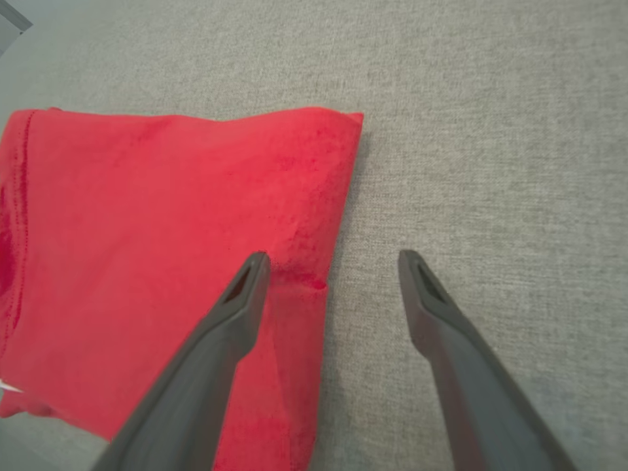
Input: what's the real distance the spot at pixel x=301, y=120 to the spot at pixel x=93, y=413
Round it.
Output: 6 inches
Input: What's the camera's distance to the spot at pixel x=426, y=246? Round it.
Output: 5 inches
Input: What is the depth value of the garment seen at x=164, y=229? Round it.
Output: 6 inches
